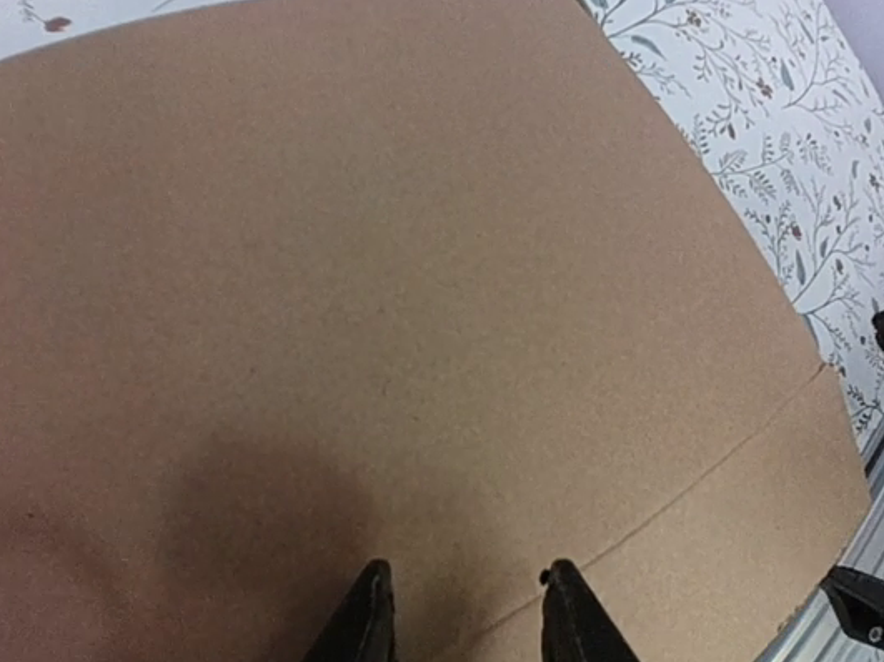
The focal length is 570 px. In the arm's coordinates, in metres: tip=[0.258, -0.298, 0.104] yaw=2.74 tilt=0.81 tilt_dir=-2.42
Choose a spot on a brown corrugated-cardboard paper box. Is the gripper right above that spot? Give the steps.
Brown corrugated-cardboard paper box: pixel (332, 281)
Going straight down, the gripper lands at: (445, 574)
Gap right in the image: about -0.023 m
Gap up in the image: about 0.061 m
Image right, in the arm's axes = (cos(yaw), sin(yaw)) = (cos(2.74), sin(2.74)) = (-0.920, 0.391)
Image up, in the arm's axes = (-sin(yaw), cos(yaw)) = (-0.391, -0.920)
Move = gap right * image right + gap up * image up = -0.023 * (-0.920, 0.391) + 0.061 * (-0.391, -0.920) = (-0.003, -0.065) m
Target = tip + move = (0.258, -0.298) + (-0.003, -0.065) = (0.255, -0.363) m
Length of the move = sqrt((-0.003)^2 + (-0.065)^2) = 0.065 m
Lined up (within 0.02 m)? 0.065 >= 0.02, so no
